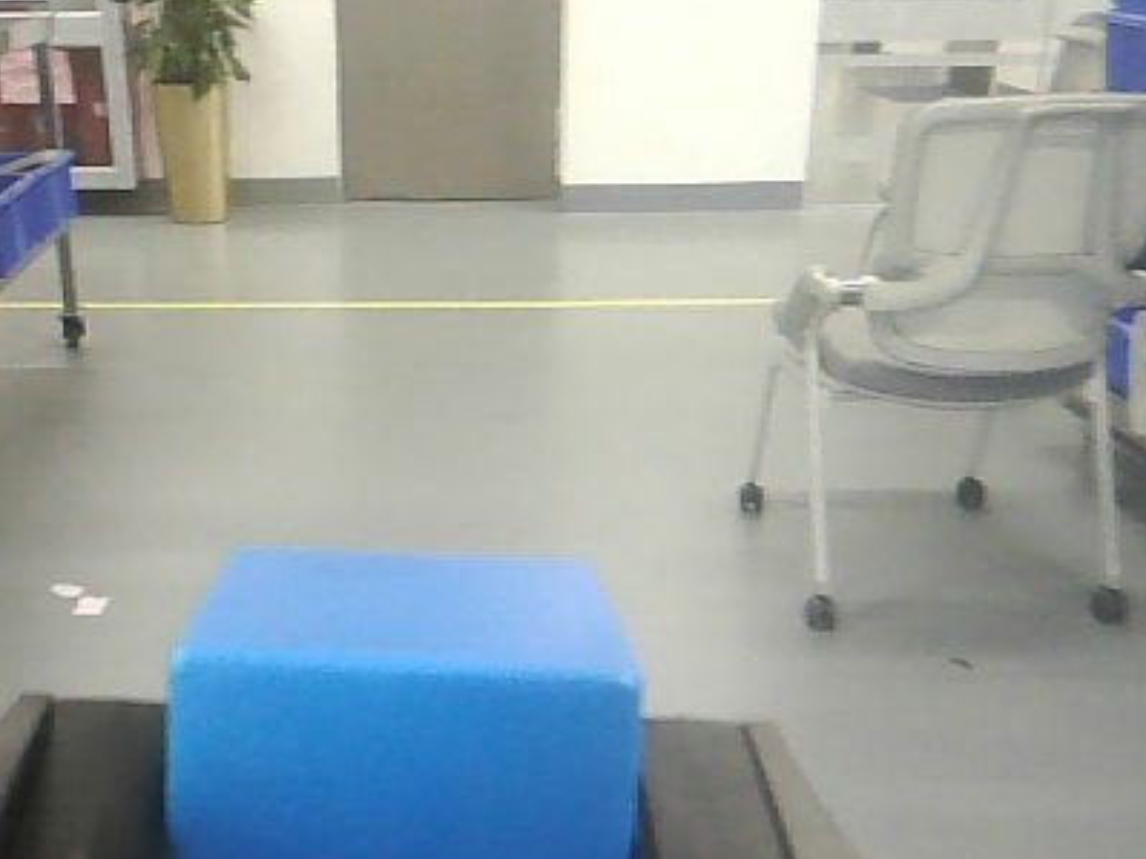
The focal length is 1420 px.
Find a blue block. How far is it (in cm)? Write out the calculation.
Location: (406, 728)
Edge pixels: (171, 813), (633, 833)
Apparent size = sqrt((633 - 171)^2 + (833 - 813)^2) = 462 px
Actual size: about 3.1 cm
Distance from the camera = focal length * actual size / apparent size = 1420 * 3.1 / 462 = 9.5 cm
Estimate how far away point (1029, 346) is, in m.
2.180
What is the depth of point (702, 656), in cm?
220.2
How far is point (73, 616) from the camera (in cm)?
238.3
